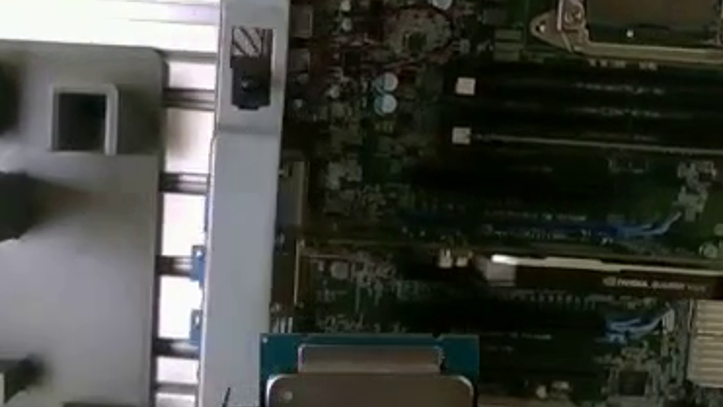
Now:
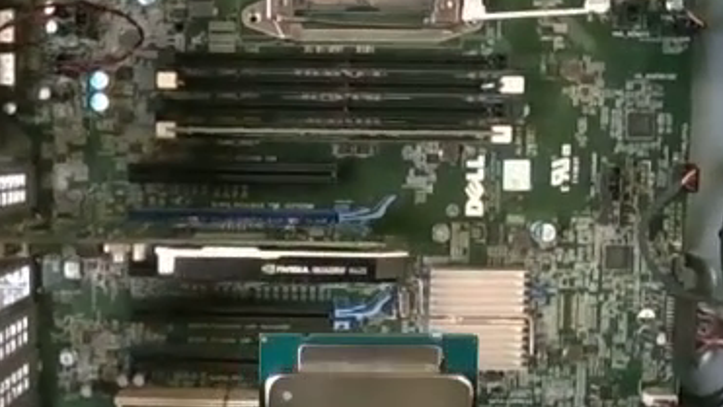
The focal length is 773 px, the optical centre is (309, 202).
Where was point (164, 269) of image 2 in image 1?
[498, 277]
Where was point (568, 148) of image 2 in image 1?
out of view
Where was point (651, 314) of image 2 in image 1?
out of view
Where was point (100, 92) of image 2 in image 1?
[389, 93]
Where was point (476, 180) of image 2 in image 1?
out of view
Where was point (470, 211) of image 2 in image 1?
out of view
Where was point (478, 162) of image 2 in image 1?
out of view
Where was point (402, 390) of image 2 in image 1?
moved
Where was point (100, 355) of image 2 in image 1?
hidden
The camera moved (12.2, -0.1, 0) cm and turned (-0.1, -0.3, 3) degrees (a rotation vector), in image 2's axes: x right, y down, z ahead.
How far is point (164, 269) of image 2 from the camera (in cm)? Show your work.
In image 1: (498, 277)
Lens distortion: small
Without the rotation = (498, 277) rotated by (0.1, 0.3, -3) degrees = (506, 266)
Shift in x = 506 - 164 = 342 px
Pixels from centre = 506 - 309 = 197 px
Depth = (focal length · move right - pixels from centre · move ahead) / shift = (773 · 12.2 - 197 · 0) / 342 = (9430.6 - 0) / 342 = 9430.6 / 342 = 27.6 cm
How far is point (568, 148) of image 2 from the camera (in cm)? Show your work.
In image 1: out of view, so can't triangulate
Depth ≈ 33.7 cm
